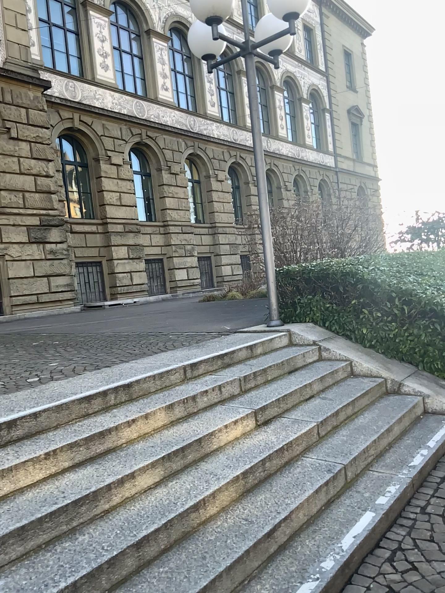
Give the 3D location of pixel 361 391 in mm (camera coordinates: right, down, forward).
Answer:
(1241, 899, 4363)

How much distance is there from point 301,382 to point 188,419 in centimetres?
128

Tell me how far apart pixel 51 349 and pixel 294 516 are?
3214 mm

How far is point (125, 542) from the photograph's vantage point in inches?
87.5

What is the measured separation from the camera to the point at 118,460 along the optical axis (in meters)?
2.77

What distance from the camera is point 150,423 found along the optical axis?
323 centimetres

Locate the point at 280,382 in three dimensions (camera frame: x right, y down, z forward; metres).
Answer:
(0.51, 0.80, 4.27)

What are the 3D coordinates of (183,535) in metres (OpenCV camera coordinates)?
(-0.19, 1.22, 2.44)

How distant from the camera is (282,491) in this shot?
2877 millimetres

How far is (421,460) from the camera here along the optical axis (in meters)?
3.44

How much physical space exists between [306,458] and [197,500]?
3.25 ft

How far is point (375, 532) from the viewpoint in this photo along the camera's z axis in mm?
2715

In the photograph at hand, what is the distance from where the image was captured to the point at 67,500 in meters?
2.37

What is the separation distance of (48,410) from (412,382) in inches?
132

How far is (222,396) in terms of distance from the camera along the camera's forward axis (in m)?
3.87

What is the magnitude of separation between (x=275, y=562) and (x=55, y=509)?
3.62 ft

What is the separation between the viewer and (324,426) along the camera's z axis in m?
3.71
